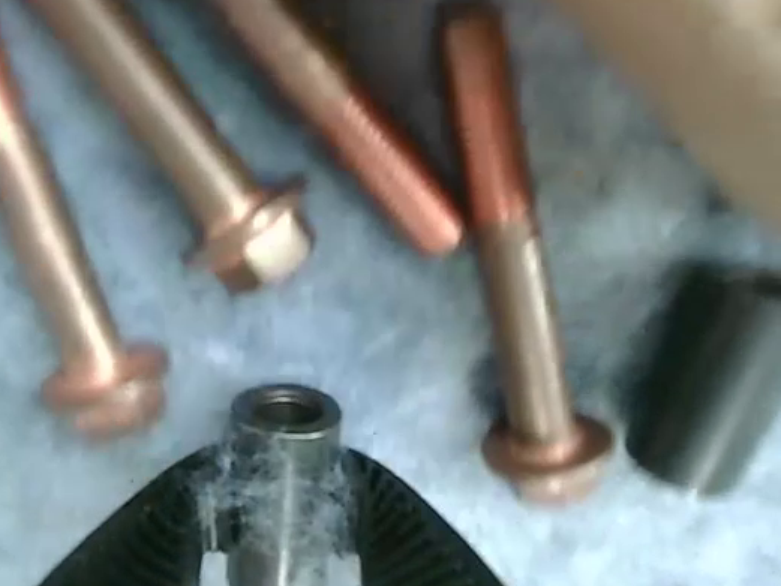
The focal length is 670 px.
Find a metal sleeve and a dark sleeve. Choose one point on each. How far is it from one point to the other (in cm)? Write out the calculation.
Metal sleeve: pixel (282, 427), depth ≈ 10.0 cm
Dark sleeve: pixel (708, 376), depth ≈ 9.9 cm
Offset in the image plane ≈ 6.2 cm
Depth offset = 10.0 - 9.9 = 0.1 cm
Total distance = sqrt(offset in the image plane^2 + depth offset^2) = sqrt(6.2^2 + 0.1^2) = 6.2 cm
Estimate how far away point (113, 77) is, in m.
0.082
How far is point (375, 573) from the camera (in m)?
0.094
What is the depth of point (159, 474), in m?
0.122
